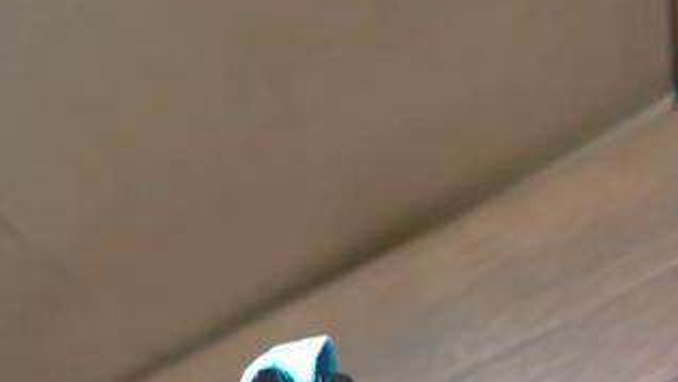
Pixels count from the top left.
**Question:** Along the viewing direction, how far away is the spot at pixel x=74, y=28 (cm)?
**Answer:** roughly 49.9 cm

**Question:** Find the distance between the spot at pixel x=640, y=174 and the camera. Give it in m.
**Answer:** roughly 0.741 m

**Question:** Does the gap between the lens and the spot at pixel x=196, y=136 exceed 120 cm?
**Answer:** no

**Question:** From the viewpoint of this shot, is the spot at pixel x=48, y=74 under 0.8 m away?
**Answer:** yes

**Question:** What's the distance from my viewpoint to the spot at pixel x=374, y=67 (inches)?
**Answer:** roughly 24.9 in

